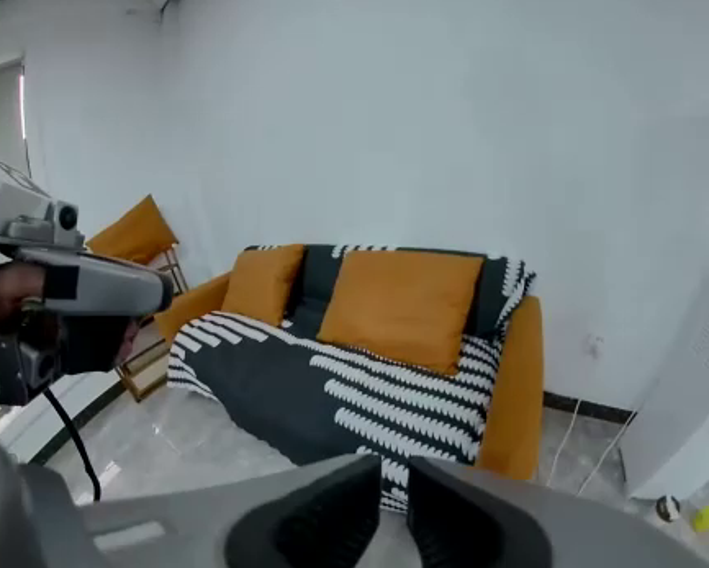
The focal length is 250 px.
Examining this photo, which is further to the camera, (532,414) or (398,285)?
(398,285)

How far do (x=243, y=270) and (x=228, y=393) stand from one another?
0.627 m

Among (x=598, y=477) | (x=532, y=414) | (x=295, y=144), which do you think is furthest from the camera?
(x=295, y=144)

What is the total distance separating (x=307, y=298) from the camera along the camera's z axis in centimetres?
116.4

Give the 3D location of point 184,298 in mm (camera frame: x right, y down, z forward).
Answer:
(-887, 46, 1188)

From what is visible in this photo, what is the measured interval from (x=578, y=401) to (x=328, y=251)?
4.202 feet

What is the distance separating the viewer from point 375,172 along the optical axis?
900 millimetres

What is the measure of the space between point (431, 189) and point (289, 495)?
34.91 inches

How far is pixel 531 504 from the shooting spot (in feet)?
0.134

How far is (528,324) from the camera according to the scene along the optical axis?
550 millimetres

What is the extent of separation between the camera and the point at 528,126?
56.3 centimetres

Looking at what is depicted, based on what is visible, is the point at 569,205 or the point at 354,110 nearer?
the point at 569,205

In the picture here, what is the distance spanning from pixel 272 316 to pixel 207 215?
1093mm

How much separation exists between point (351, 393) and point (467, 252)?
595 millimetres

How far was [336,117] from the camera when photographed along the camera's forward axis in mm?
908

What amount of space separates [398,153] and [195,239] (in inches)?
65.05

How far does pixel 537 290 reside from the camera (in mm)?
687

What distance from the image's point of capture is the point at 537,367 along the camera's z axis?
41.3cm

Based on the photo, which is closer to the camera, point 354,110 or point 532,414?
point 532,414

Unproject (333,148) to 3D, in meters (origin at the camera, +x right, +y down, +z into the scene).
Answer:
(-0.096, -0.546, 0.964)

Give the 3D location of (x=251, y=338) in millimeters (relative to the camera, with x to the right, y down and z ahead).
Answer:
(-419, 205, 956)

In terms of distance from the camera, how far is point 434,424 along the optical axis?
47.1 centimetres

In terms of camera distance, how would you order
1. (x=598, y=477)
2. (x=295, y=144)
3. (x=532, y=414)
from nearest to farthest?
(x=532, y=414)
(x=598, y=477)
(x=295, y=144)
